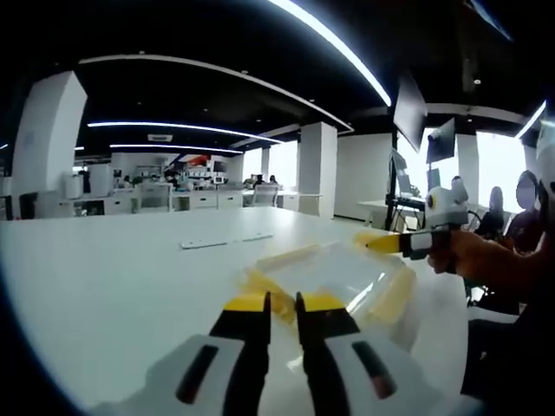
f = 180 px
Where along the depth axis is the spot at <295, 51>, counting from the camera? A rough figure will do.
2.0 m
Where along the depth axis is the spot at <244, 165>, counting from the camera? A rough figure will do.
7.3 m
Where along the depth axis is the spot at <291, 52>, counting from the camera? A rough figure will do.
2.0 m
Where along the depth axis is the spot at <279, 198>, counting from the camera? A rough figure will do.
3.4 m
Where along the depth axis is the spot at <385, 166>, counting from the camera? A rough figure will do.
4.8 m
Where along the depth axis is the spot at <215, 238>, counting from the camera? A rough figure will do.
0.5 m
